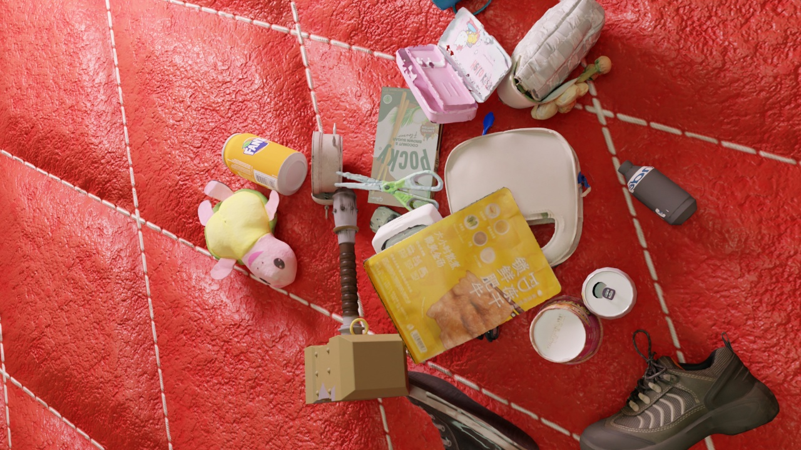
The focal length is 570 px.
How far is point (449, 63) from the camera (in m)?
0.828
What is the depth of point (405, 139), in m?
0.900
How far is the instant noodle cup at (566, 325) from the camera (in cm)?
77.2
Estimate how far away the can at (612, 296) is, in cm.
74.5
